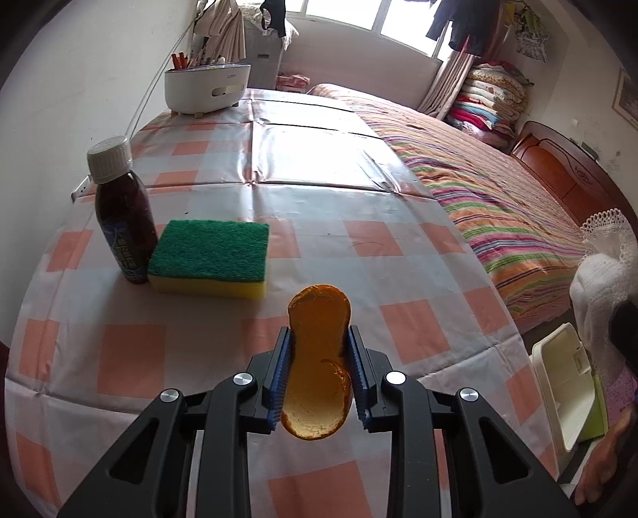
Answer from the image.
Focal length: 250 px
Prompt: Compute the norm of the vector from the sponge at (209, 255) to the table at (319, 207).
Response: Close to 15.1 centimeters.

Prompt: Compute the norm of the vector from the brown bottle at (124, 223) to the point at (327, 314).
Response: Close to 14.2 centimeters.

Prompt: Compute the norm of the vector from the point at (373, 401) to the point at (337, 163).
Response: Close to 36.6 centimeters.

